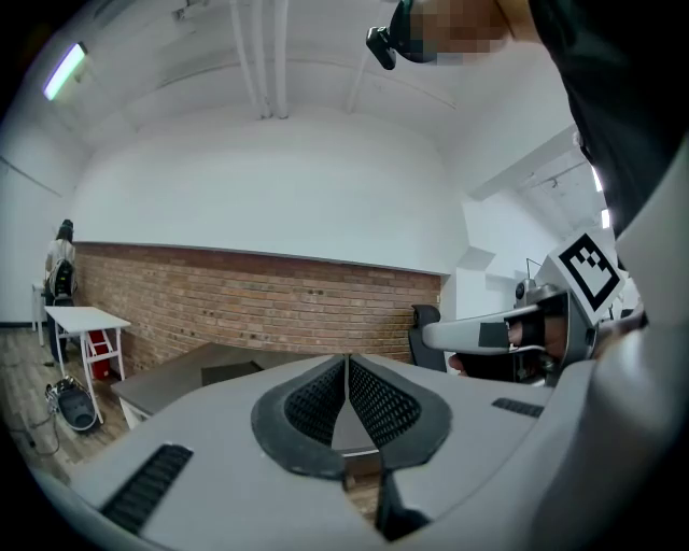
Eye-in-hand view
Estimate the distance between the camera and the surface at <355, 268>. I need it in millimeters. Return JSON.
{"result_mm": 1236}
Is the gap between the camera and the container @ <230, 370> smaller than 1200 mm? Return JSON.
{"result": true}
what is distance of the surface at <337, 246> to the camera
I need it in millimeters. Return JSON.
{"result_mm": 1087}
